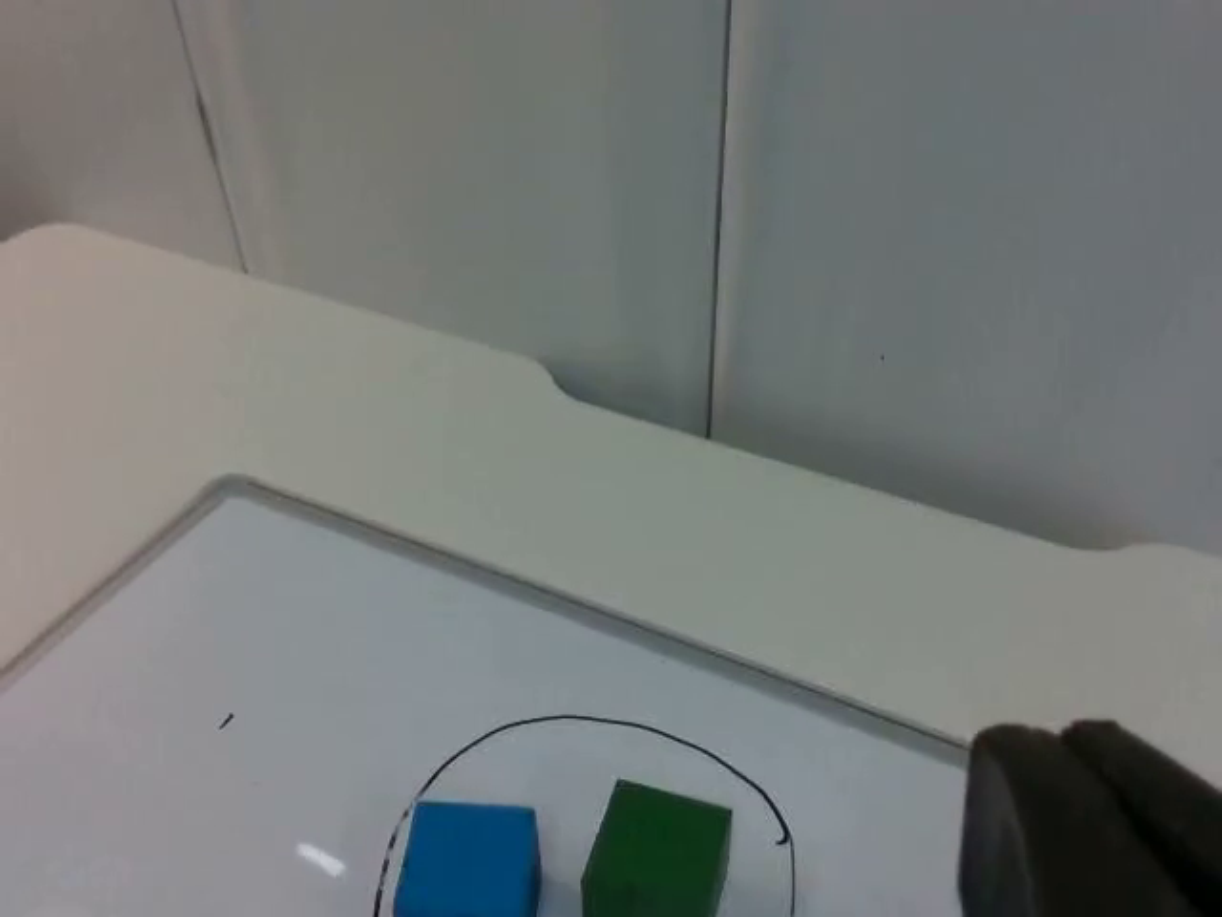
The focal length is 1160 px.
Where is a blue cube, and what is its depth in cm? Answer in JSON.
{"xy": [472, 854], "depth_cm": 45.8}
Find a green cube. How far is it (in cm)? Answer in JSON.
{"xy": [659, 854], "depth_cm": 45.6}
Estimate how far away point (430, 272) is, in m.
0.823
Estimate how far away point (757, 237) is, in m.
0.683
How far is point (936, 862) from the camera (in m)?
0.511
